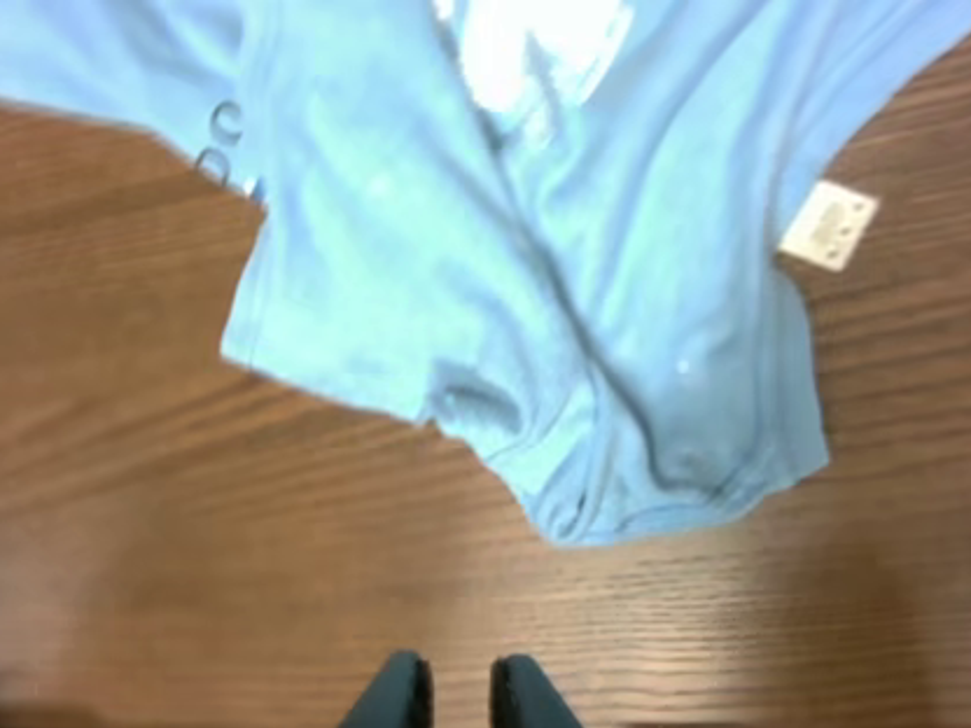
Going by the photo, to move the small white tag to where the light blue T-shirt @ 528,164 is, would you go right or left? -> left
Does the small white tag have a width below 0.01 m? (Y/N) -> N
